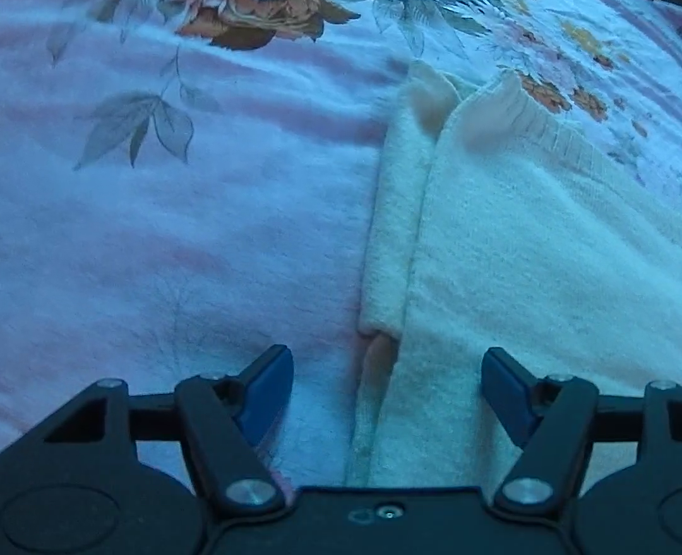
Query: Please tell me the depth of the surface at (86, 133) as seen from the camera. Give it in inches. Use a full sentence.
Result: The distance from the camera to the surface at (86, 133) is 7.1 inches.
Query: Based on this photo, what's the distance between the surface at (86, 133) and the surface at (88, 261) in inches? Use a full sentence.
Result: The surface at (86, 133) and the surface at (88, 261) sit about 2.6 inches from each other.
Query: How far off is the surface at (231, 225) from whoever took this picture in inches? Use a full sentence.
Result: The surface at (231, 225) appears at a camera distance of 7.1 inches.
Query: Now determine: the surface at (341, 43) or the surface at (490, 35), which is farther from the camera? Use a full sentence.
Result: In this photo, of the surface at (341, 43) and the surface at (490, 35), the more distant one is the surface at (490, 35).
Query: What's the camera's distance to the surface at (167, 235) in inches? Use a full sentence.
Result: The distance from the camera to the surface at (167, 235) comes out to 6.7 inches.
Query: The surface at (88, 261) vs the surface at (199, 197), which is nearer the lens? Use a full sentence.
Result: The surface at (88, 261) and the surface at (199, 197) differ in depth, and the closer of them is the surface at (88, 261).
